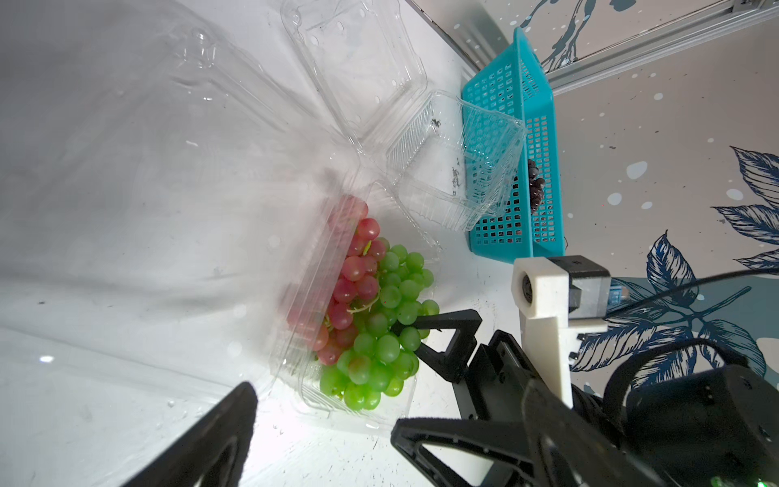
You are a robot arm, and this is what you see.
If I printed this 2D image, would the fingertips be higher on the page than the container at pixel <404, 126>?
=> No.
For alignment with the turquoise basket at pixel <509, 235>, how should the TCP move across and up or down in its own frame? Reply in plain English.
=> To line the gripper up with the turquoise basket at pixel <509, 235> in its own frame, it should move 182 millimetres to the right and 94 millimetres down.
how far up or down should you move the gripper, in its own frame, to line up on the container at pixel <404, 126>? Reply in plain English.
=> The up/down move of the end effector in its own frame that lines it up with the container at pixel <404, 126> is 50 millimetres up.
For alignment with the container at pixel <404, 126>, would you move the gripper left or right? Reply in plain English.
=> Relative to the gripper, the container at pixel <404, 126> is on the right.
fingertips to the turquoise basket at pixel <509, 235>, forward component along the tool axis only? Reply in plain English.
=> In the gripper's forward direction, the gap from the tips to the turquoise basket at pixel <509, 235> measures 303 millimetres.
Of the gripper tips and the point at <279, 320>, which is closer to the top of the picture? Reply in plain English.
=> The point at <279, 320> is closer to the top edge than the gripper tips.
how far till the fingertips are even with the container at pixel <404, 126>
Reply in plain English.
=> In the gripper's forward direction, the gap from the tips to the container at pixel <404, 126> measures 308 millimetres.
